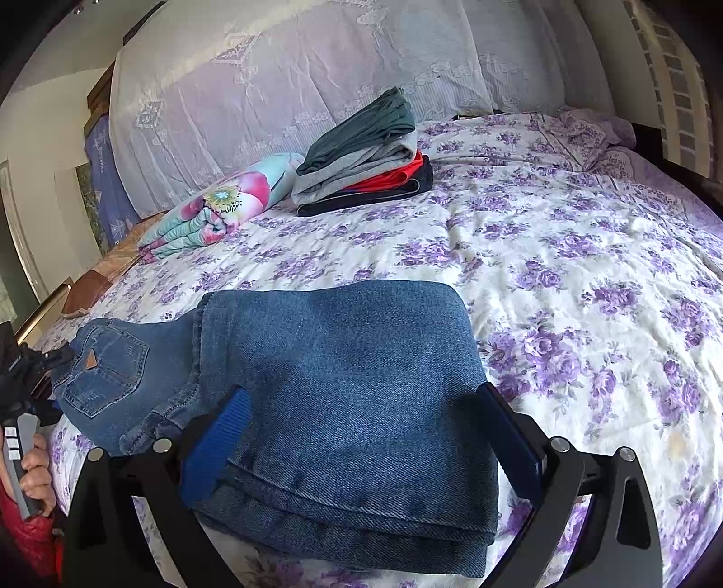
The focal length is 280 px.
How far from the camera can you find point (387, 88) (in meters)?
0.582

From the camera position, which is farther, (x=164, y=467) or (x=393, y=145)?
(x=393, y=145)

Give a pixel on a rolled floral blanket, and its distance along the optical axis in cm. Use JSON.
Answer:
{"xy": [217, 204], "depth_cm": 48.8}

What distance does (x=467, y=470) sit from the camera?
89mm

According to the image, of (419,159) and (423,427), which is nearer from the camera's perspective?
(423,427)

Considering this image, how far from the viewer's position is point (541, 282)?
188 millimetres

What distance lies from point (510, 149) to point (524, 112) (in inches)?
6.84

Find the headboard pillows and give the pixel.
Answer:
(316, 68)

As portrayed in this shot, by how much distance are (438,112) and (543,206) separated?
463 mm

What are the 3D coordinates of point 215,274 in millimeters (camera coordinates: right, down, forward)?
(-226, -51, 384)

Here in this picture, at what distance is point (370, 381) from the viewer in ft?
0.393

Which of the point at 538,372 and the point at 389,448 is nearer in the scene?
the point at 389,448

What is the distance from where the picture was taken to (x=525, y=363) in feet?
0.449

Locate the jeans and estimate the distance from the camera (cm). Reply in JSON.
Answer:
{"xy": [353, 385], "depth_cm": 11.9}

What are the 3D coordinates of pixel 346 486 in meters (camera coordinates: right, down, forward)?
(-0.006, 0.067, 0.089)

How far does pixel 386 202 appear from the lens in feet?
1.458

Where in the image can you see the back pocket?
[106,371]

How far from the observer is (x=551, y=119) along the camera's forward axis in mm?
472

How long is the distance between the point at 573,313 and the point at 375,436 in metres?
0.154

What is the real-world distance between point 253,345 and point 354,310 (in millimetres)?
58

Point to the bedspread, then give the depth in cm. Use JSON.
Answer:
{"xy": [588, 272], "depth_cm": 17.6}

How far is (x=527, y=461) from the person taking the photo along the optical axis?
0.064m
